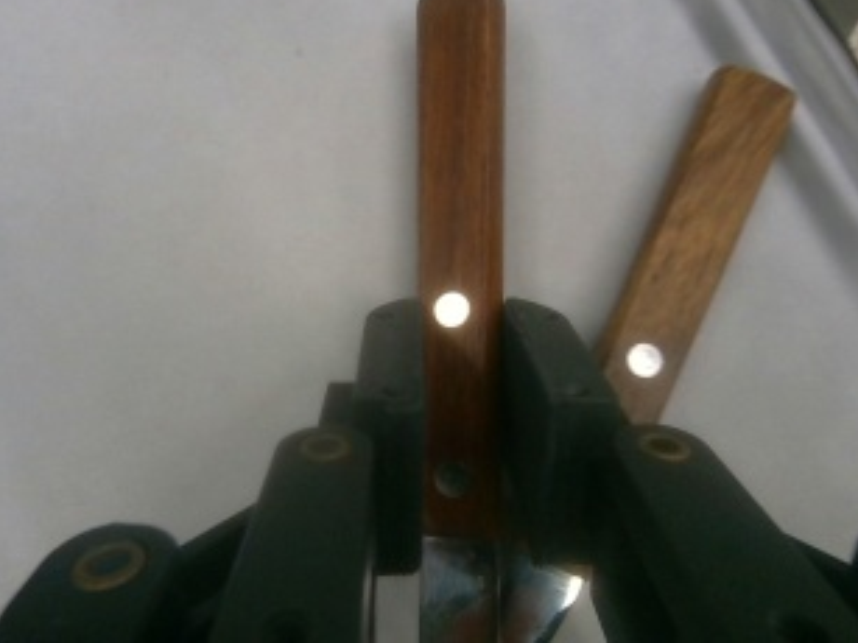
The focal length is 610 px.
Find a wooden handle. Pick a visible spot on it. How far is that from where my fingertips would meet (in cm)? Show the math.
Where the fingertips would meet: at (455, 343), depth ≈ 11.2 cm
Wooden handle: at (742, 116), depth ≈ 11.2 cm
Ahead = object depth − fingertip depth = 11.2 − 11.2 = 0.0 cm
Right of the fingertips ≈ 5.3 cm
Down from the fingertips ≈ -4.2 cm
Straight-line distance = √(ahead² + right² + down²) = √(0.0² + 5.3² + (-4.2)²) = 6.8 cm
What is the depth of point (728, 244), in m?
0.108
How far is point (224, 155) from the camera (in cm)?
12.1
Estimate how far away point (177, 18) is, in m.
0.126
